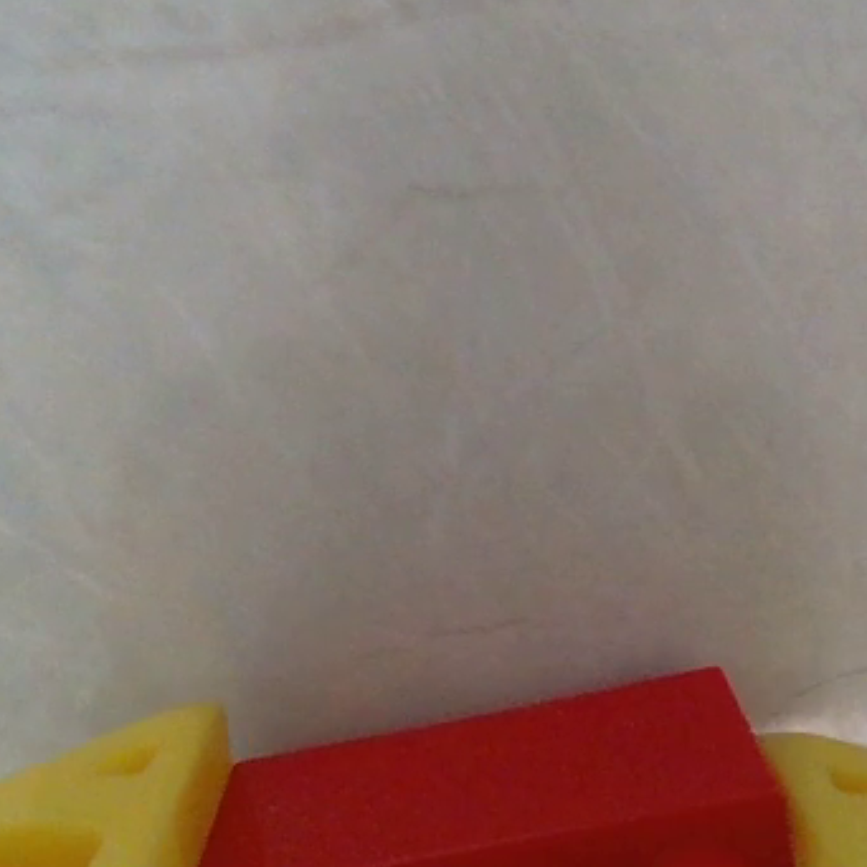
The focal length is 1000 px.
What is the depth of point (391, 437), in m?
0.091
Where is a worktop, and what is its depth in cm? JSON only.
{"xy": [513, 247], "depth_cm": 8.7}
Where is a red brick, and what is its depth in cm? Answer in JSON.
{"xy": [490, 840], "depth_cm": 7.5}
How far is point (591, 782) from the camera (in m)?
0.079
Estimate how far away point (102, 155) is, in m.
0.083
